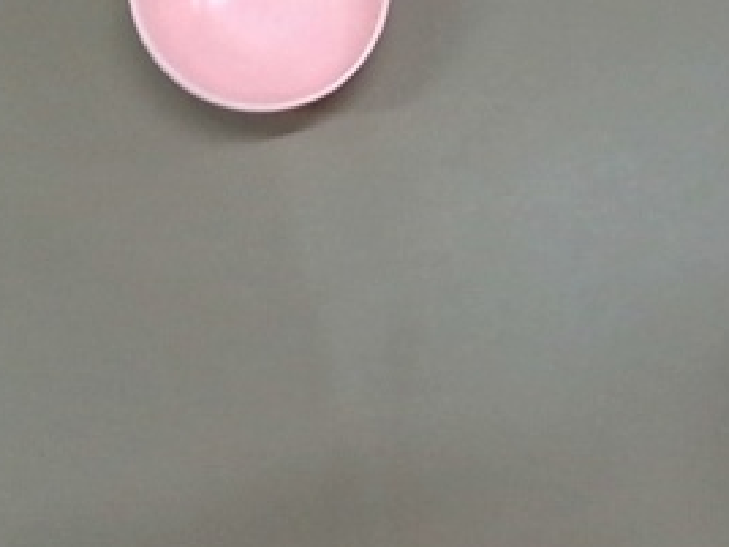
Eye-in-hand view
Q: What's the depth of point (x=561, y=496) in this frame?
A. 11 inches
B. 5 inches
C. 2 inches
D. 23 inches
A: D
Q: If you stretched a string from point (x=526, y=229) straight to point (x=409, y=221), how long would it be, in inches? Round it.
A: 3 inches.
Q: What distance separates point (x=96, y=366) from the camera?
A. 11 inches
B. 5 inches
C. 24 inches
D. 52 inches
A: C
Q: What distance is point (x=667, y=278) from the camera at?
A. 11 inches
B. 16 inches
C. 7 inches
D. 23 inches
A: D
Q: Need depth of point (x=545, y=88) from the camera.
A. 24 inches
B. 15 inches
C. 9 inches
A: A
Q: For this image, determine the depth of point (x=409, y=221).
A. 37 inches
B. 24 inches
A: B
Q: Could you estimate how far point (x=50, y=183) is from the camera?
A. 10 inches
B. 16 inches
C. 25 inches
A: C
